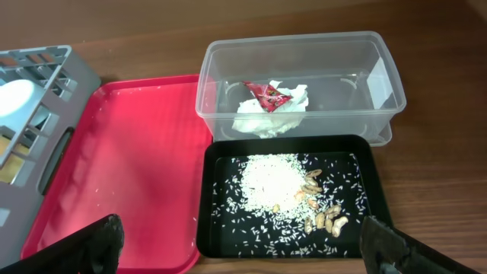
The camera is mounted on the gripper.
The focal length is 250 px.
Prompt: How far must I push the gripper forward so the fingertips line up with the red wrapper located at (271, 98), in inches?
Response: Roughly 14.5 inches

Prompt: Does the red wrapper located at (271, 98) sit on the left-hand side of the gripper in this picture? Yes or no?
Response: No

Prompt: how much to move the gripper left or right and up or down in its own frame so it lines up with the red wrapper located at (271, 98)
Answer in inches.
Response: Right: 2.1 inches, down: 2.1 inches

